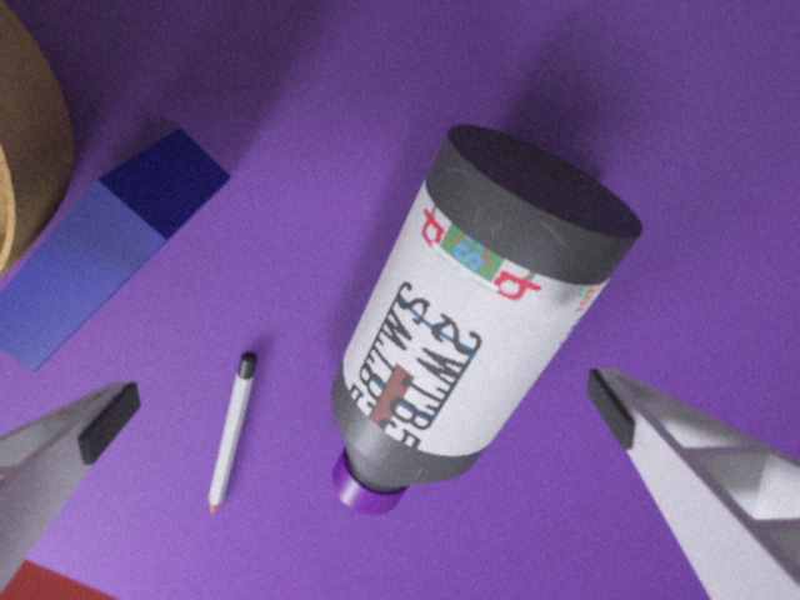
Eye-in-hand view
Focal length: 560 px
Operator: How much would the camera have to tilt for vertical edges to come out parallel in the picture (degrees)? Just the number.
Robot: 58
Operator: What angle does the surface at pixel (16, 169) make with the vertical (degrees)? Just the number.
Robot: 3
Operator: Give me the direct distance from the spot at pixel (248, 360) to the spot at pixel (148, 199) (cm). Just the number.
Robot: 9.3
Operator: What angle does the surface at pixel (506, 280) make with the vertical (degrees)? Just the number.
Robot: 82
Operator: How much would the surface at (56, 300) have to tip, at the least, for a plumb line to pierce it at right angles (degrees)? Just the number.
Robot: 0
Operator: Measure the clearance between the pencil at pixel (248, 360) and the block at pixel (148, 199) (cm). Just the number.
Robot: 5.2
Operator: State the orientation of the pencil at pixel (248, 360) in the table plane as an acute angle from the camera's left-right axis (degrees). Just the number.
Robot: 72
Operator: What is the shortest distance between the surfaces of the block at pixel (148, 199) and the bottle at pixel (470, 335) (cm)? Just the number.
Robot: 6.0
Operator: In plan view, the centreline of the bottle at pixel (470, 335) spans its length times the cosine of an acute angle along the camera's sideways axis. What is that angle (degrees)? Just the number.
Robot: 68
